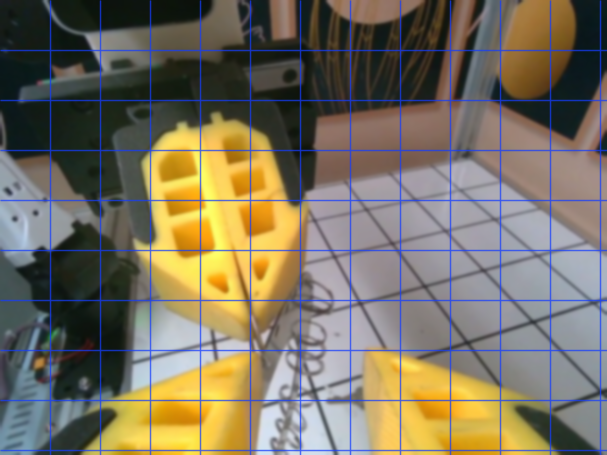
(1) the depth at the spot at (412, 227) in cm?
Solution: Depth: 64.5 centimetres.
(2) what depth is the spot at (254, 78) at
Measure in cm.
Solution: The spot at (254, 78) sits about 14.5 centimetres away.
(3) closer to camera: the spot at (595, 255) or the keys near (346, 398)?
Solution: The keys near (346, 398) is nearer.
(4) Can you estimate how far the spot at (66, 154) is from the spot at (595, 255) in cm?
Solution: Best guess: 70.1 centimetres.
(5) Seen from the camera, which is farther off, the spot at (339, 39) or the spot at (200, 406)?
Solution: The spot at (339, 39), by depth.
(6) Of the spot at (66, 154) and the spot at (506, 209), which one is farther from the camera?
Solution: The spot at (506, 209), I'd say.
